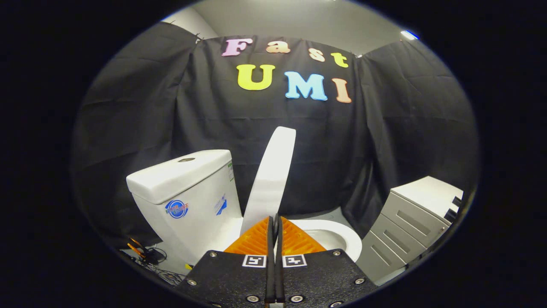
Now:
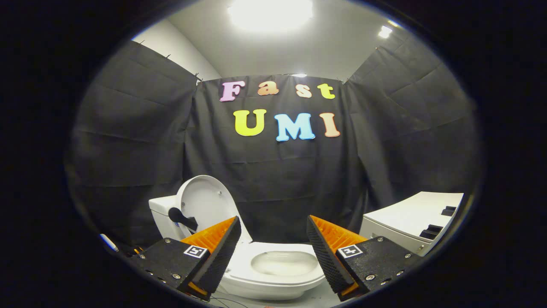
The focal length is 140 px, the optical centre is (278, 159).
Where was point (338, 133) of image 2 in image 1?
[350, 100]
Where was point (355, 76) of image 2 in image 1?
[372, 54]
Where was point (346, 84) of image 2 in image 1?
[360, 58]
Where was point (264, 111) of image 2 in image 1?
[272, 67]
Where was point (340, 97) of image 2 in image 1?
[353, 68]
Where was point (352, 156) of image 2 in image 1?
[360, 126]
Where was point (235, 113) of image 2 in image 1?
[238, 66]
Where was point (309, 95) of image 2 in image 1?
[322, 59]
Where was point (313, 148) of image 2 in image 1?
[324, 110]
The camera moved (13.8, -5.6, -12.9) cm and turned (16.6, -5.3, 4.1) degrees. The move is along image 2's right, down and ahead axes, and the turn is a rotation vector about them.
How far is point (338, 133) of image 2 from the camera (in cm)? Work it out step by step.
Match in image 1: (350, 100)
Lens distortion: too large to triangulate
Estimated depth: about 132.0 cm
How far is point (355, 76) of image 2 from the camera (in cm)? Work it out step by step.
Match in image 1: (372, 54)
Lens distortion: too large to triangulate
Estimated depth: about 116.9 cm
